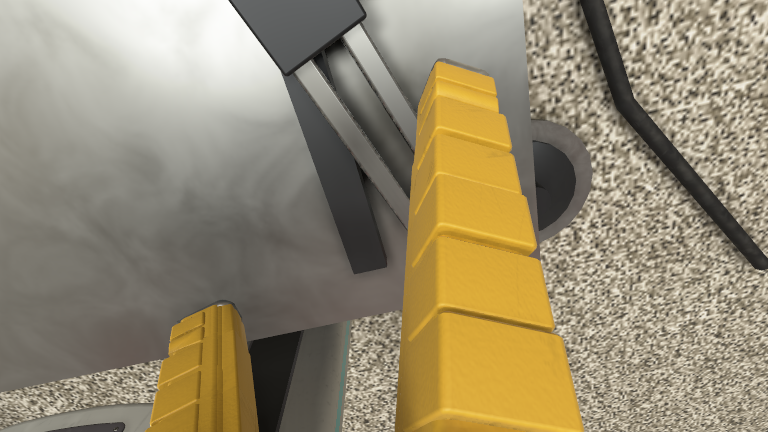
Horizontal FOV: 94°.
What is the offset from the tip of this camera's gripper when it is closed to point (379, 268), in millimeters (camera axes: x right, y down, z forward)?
(-3, 13, 110)

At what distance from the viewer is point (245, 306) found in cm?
27.9

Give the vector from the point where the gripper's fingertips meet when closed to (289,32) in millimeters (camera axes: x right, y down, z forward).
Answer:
(-44, -110, 30)

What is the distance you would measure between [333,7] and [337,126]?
56 mm

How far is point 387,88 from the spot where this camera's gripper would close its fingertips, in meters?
0.105

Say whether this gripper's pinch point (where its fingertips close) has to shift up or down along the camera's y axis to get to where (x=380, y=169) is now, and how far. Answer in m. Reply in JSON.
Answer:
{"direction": "up", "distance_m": 0.050}

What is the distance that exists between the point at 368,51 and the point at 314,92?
3.4cm

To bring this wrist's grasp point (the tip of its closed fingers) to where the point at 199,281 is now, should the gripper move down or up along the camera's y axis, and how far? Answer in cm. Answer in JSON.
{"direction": "down", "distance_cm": 2.5}

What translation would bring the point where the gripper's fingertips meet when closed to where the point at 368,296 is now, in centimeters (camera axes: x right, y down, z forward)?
(-1.2, 3.8, 13.7)

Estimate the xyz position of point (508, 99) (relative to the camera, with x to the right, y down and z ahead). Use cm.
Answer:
(7.3, -6.8, 21.1)

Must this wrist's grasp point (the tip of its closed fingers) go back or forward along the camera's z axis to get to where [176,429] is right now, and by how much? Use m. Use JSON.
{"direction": "back", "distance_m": 0.049}

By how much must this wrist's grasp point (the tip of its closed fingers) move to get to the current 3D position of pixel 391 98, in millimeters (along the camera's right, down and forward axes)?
(4, -87, 55)

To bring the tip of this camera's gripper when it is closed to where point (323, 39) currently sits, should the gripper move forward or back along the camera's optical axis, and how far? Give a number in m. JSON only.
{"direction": "forward", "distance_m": 0.034}

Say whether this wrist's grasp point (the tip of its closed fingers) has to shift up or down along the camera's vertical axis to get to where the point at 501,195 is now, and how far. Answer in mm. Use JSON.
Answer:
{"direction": "up", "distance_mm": 27}

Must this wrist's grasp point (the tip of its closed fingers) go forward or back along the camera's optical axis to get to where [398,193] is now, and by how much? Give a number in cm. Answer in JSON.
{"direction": "forward", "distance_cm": 7.9}

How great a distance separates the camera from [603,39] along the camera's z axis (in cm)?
92.1

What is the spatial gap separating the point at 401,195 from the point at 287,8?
0.113 m

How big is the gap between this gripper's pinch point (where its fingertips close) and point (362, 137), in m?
0.092

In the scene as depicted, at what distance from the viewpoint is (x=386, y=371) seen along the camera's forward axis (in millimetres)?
1534

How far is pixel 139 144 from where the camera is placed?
0.220 meters
